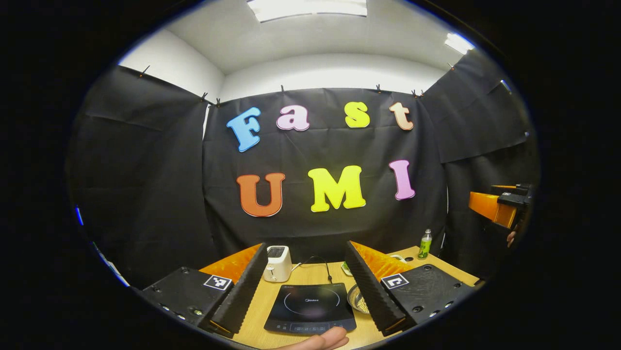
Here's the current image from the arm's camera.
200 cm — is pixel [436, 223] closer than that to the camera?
yep
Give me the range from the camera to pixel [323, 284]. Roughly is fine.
50 cm
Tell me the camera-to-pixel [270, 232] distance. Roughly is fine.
83 cm
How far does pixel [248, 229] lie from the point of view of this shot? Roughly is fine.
83 cm
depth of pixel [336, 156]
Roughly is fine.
96 cm
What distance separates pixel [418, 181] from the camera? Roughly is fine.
87 cm
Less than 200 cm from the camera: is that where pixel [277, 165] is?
yep
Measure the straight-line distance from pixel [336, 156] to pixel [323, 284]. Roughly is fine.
81 cm
